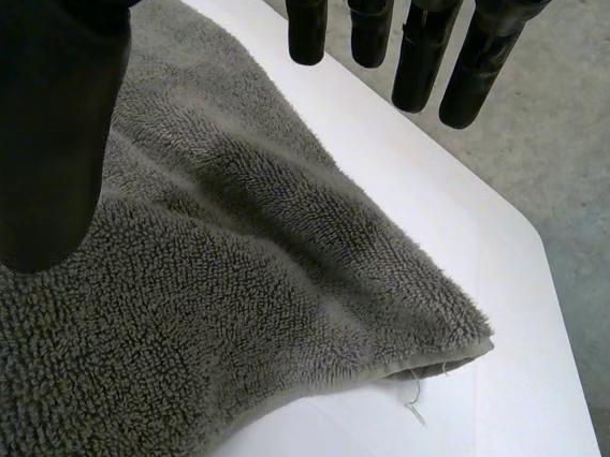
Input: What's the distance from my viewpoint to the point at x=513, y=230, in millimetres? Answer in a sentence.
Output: Seen from the camera, the point at x=513, y=230 lies at a depth of 596mm.
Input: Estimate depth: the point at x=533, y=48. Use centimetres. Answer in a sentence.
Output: From the viewpoint of this photo, the point at x=533, y=48 is 57.1cm away.
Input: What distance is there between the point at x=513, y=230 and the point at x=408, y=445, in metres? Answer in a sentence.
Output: In the real scene, the point at x=513, y=230 and the point at x=408, y=445 are separated by 0.446m, point to point.
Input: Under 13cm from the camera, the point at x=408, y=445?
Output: No
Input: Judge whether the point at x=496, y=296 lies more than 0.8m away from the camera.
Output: No
